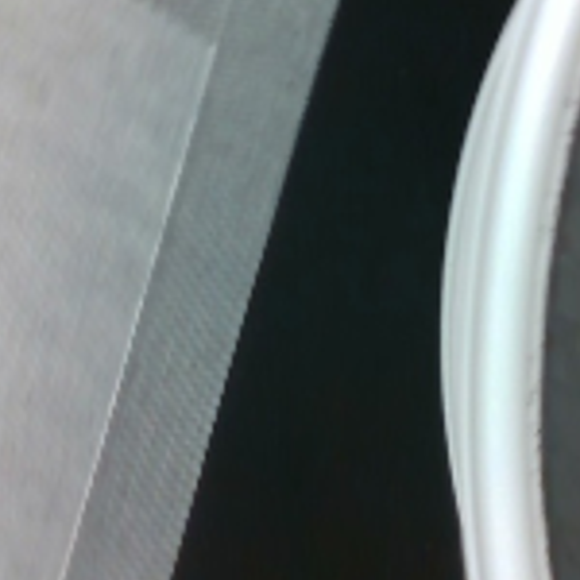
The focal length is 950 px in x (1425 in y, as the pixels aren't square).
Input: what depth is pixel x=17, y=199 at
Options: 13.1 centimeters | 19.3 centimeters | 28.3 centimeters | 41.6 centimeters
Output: 41.6 centimeters
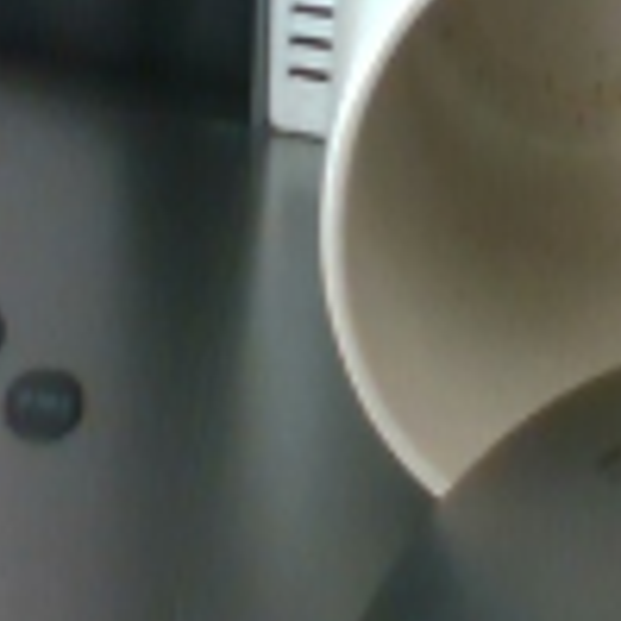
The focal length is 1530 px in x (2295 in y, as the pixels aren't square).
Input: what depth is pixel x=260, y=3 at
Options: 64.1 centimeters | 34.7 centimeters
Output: 34.7 centimeters
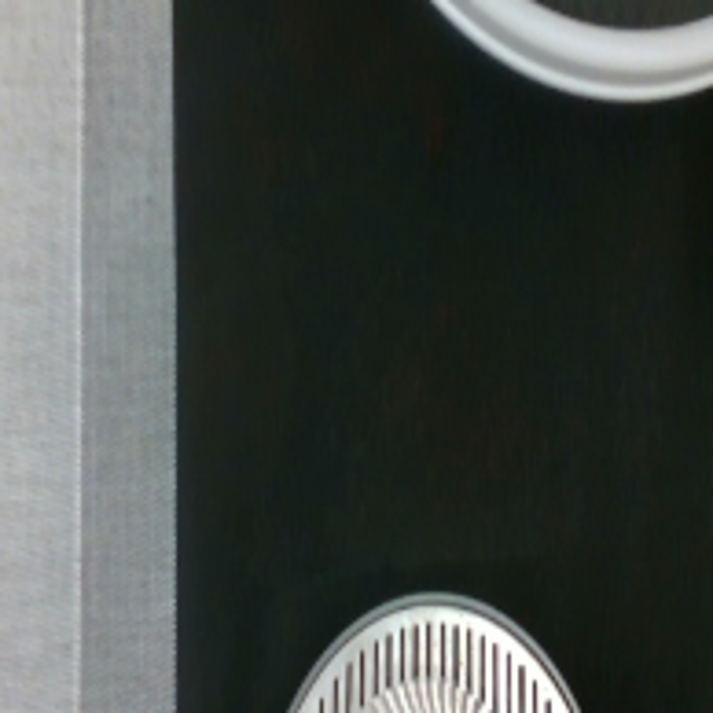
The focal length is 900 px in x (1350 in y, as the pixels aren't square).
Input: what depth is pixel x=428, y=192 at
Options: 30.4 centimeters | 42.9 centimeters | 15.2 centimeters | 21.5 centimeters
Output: 42.9 centimeters
